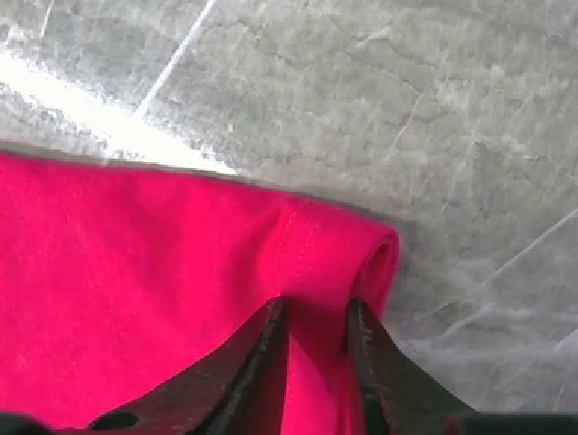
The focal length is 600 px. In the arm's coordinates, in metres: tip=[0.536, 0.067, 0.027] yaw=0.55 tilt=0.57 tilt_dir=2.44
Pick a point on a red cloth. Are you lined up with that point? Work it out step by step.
Red cloth: at (47, 290)
Where the gripper would land: (316, 311)
Error right in the image ≈ -0.081 m
Error up in the image ≈ -0.003 m
Image right, in the arm's axes = (cos(yaw), sin(yaw)) = (cos(0.55), sin(0.55)) = (0.853, 0.523)
Image up, in the arm's axes = (-sin(yaw), cos(yaw)) = (-0.523, 0.853)
Move = error right × image right + error up × image up = -0.081 × (0.853, 0.523) + (-0.003) × (-0.523, 0.853) = (-0.068, -0.045) m
Target = tip + move = (0.536, 0.067) + (-0.068, -0.045) = (0.468, 0.022) m
Distance to move = √((-0.068)² + (-0.045)²) = 0.082 m
Lined up (within 0.02 m)? 0.082 ≥ 0.02, so no
